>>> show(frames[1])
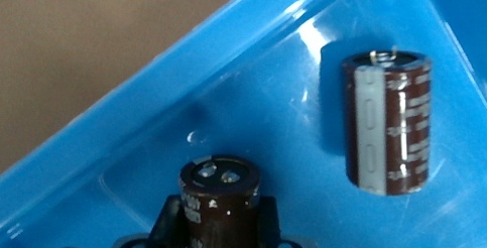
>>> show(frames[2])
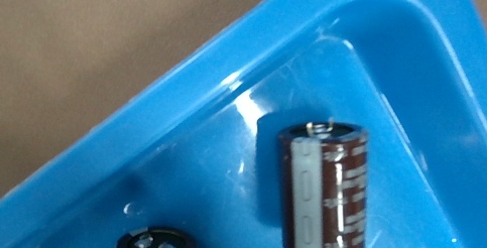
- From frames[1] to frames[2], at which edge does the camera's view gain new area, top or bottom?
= top
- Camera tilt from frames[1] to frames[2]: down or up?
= up
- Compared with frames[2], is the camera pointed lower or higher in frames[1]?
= lower
